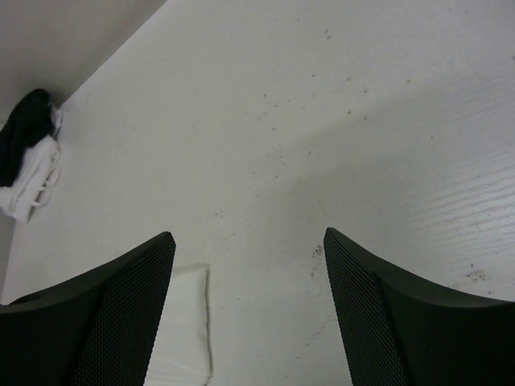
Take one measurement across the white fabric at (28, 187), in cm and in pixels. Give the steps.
Physical span ≈ 17.8 cm
Edges: (10, 216), (57, 145)
Span in pixels = √((57 - 10)² + (216 - 145)²) = 85 px
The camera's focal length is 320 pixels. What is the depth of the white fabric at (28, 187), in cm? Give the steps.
Distance = focal length · physical span / span in pixels = 320 · 17.8 / 85 = 67.0 cm
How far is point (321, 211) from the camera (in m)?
0.24
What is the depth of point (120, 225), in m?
0.41
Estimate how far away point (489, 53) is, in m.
0.19
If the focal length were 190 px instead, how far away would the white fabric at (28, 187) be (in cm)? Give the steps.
Distance = focal length · physical span / span in pixels = 190 · 17.8 / 85 = 39.8 cm
